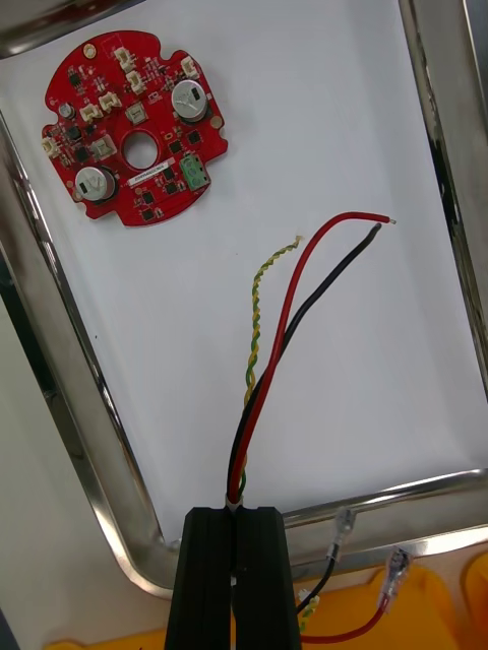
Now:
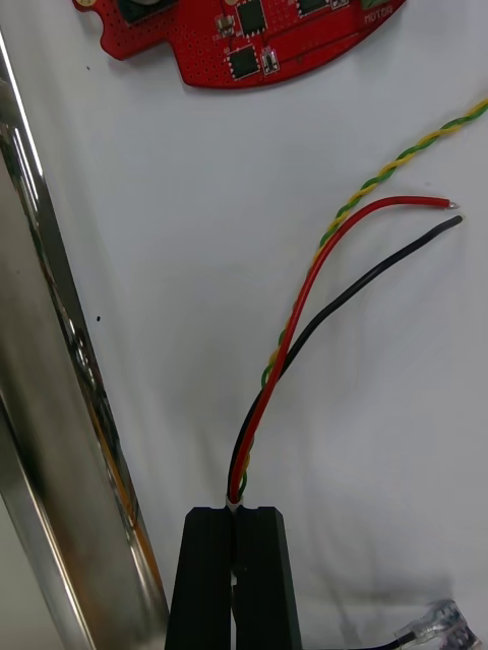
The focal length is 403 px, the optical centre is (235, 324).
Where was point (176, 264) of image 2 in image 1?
[131, 305]
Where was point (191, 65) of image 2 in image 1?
[126, 218]
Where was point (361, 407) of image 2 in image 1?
[232, 363]
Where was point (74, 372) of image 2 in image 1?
[86, 365]
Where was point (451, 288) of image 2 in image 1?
[259, 298]
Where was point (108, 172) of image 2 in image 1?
[94, 266]
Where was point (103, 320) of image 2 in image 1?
[98, 338]
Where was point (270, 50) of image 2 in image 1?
[158, 208]
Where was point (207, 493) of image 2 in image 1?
[164, 425]
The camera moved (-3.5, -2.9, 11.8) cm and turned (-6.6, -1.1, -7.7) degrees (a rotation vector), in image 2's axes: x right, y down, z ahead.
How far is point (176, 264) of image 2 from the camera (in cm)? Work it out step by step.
Match in image 1: (131, 305)
Lens distortion: small
With the camera's turn undone = (131, 305) rotated by (6.6, 1.1, 7.7) degrees = (144, 245)
Parallax in x = 144 − 176 = -32 px
Pixels from centre = 144 − 235 = -91 px
Depth = (focal length × move right − pixels from centre × move ahead) ÷ parallax = (403 × (-3.5) − (-91) × 11.8) ÷ (-32) = (-1410.5 − (-1073.8)) ÷ (-32) = -336.7 ÷ (-32) = 10.5 cm
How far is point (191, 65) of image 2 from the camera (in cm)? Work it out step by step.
Match in image 1: (126, 218)
Lens distortion: small
With the camera's turn undone = (126, 218) rotated by (6.6, 1.1, 7.7) degrees = (149, 153)
Parallax in y = 153 − 65 = 88 px
Pixels from centre = 153 − 324 = -171 px
Depth = (focal length × move down − pixels from centre × move ahead) ÷ parallax = (403 × (-2.9) − (-171) × 11.8) ÷ 88 = (-1168.7 − (-2017.8)) ÷ 88 = 849.1 ÷ 88 = 9.6 cm
